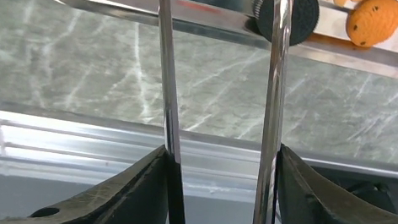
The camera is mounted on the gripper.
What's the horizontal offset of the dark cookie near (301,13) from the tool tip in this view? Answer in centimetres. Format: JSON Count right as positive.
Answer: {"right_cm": 5.1}
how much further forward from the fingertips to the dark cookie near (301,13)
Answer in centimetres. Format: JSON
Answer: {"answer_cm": 12.5}
